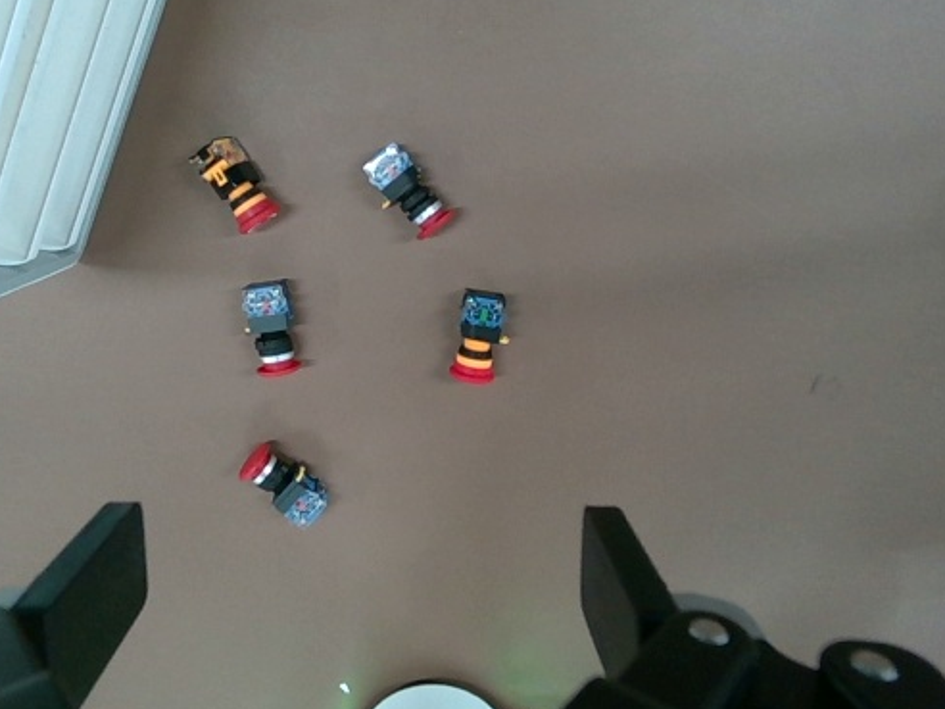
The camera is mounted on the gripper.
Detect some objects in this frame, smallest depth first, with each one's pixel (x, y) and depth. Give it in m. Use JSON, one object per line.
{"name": "small toy robot", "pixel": [223, 164], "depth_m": 0.584}
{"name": "small toy robot", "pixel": [392, 171], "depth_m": 0.590}
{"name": "small toy robot", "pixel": [483, 314], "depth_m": 0.607}
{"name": "small toy robot", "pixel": [267, 310], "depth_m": 0.610}
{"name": "small toy robot", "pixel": [298, 494], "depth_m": 0.648}

